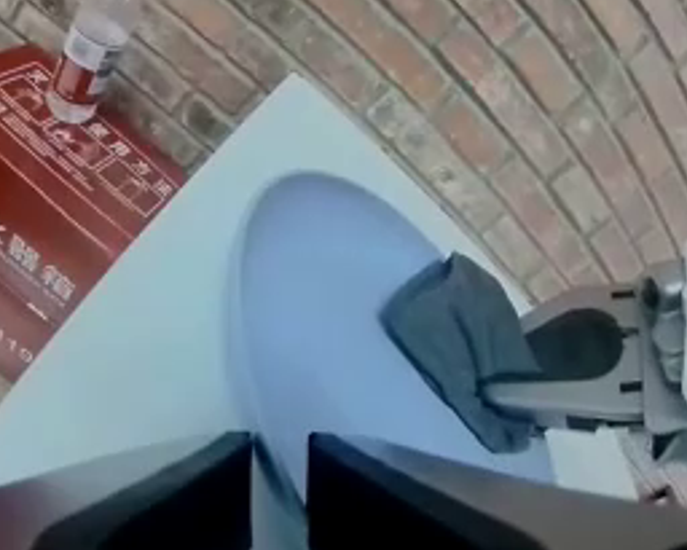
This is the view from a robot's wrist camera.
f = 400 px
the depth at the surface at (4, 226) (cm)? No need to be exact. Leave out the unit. 39
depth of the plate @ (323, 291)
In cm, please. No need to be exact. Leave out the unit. 20
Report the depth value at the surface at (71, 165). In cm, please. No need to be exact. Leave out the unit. 39
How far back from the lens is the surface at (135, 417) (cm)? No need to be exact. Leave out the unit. 11
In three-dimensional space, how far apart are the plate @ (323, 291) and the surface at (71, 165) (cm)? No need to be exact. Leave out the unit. 39
